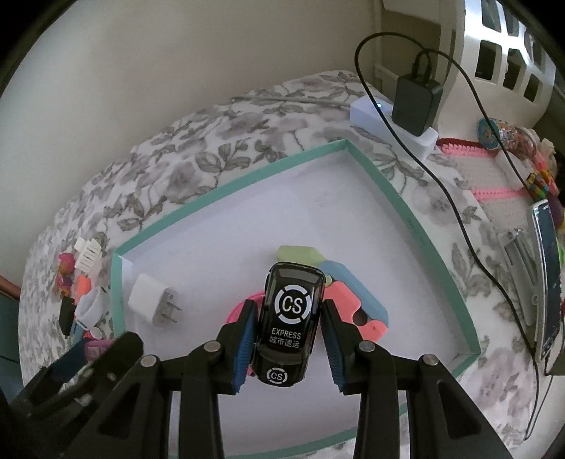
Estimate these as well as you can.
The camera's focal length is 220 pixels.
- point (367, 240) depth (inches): 7.1
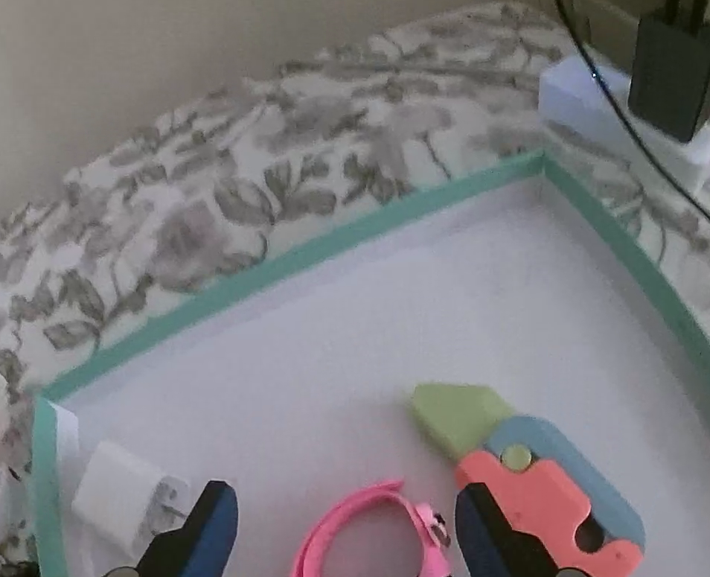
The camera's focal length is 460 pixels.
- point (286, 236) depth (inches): 10.1
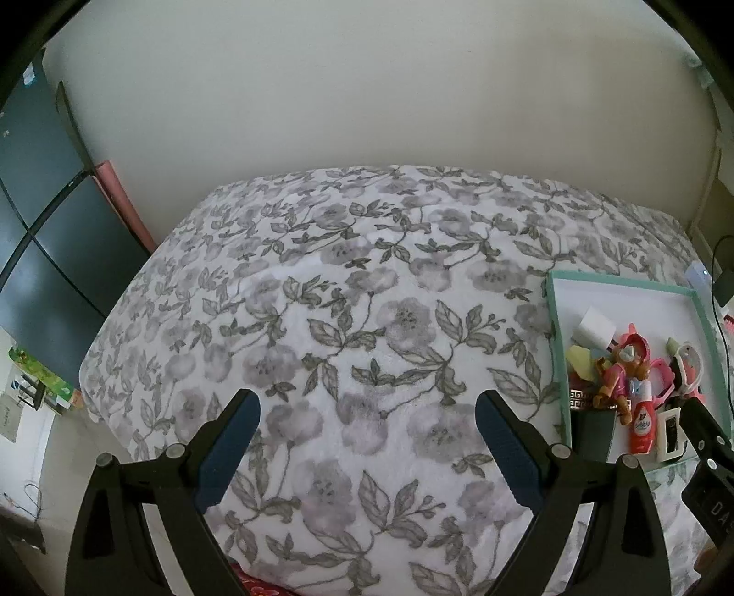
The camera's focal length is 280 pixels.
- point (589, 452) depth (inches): 6.2
